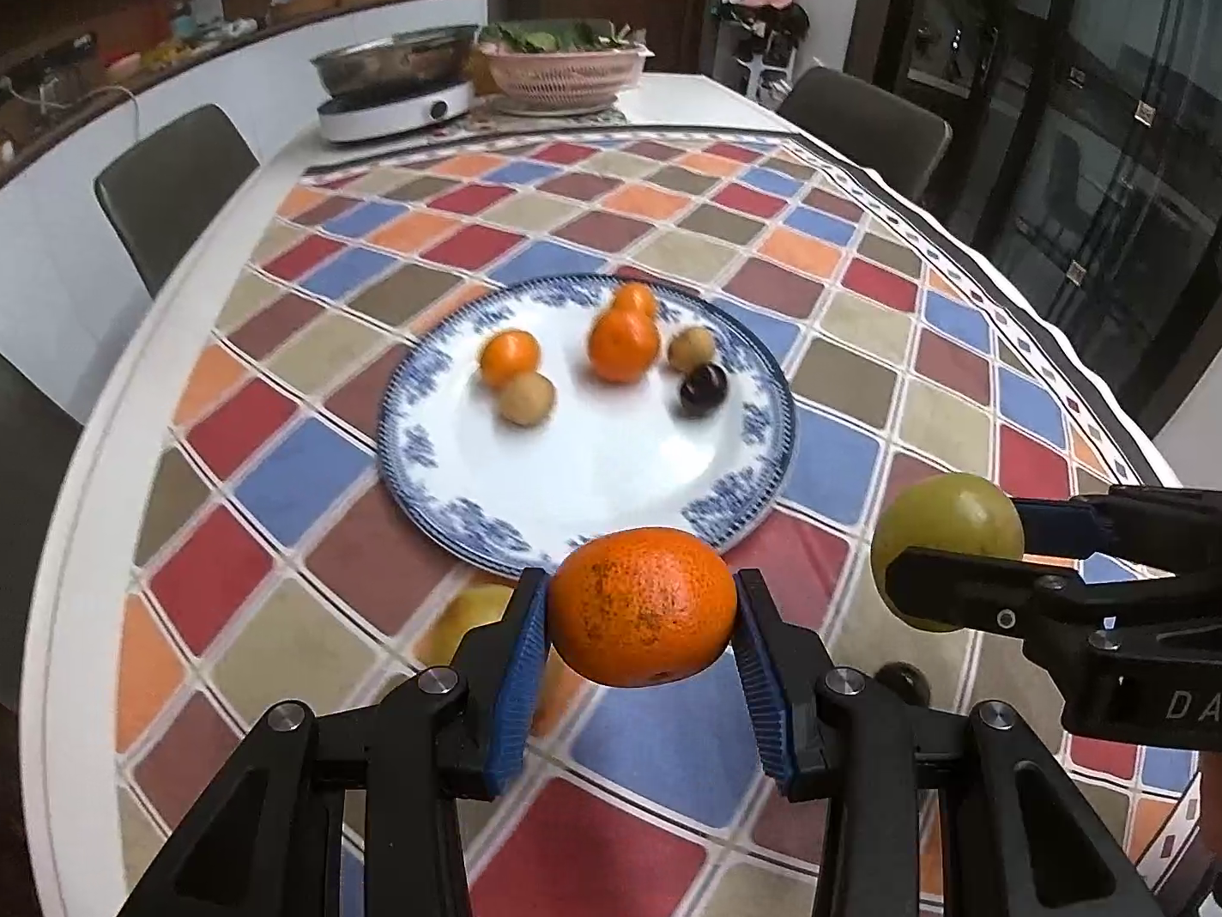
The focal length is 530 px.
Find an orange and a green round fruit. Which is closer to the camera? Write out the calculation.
Orange: pixel (644, 603), depth ≈ 9.6 cm
Green round fruit: pixel (963, 514), depth ≈ 12.8 cm
Depths: 9.6 < 12.8
Closer: orange
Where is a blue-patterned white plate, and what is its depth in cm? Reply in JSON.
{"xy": [510, 499], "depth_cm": 23.4}
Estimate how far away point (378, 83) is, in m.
0.53
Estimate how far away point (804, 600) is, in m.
0.22
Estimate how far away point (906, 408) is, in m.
0.30
